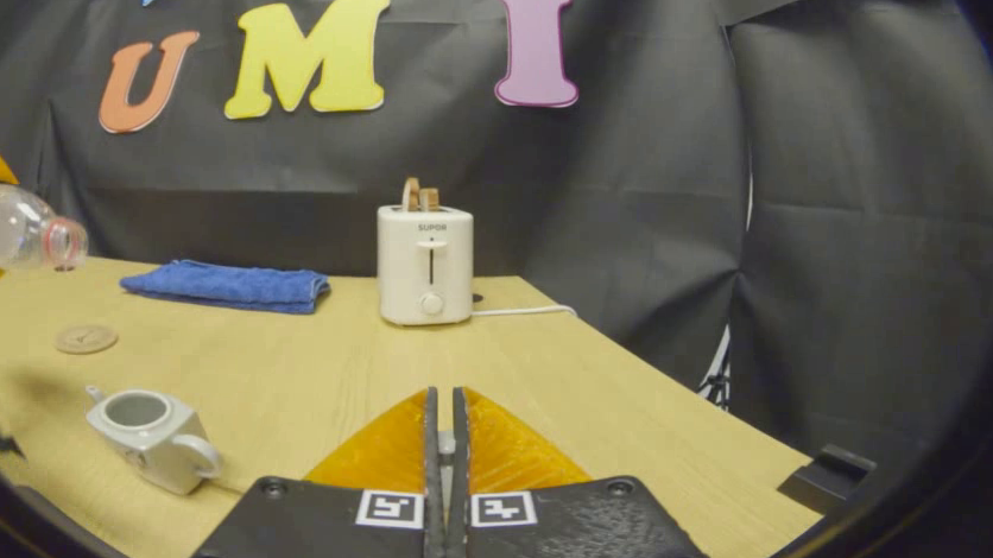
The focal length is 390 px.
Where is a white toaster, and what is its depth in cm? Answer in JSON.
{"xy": [425, 264], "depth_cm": 52.0}
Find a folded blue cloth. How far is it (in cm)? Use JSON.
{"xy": [227, 284], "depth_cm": 57.1}
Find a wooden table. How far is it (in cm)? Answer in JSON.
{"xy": [304, 379], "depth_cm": 35.1}
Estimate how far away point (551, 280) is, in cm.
78.7
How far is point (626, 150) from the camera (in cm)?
68.5
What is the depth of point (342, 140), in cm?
71.9
